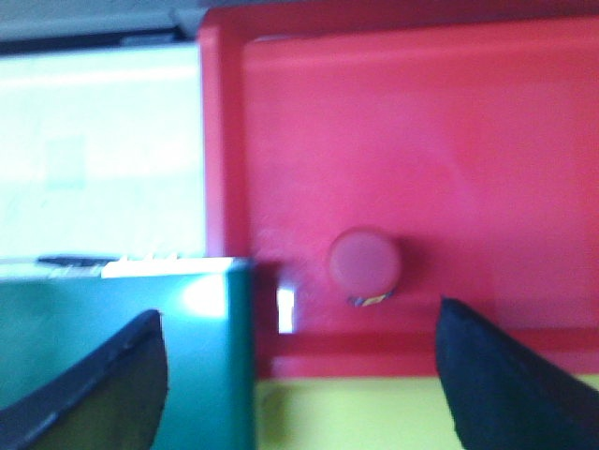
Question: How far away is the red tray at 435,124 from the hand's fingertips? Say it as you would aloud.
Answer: Twenty-four centimetres.

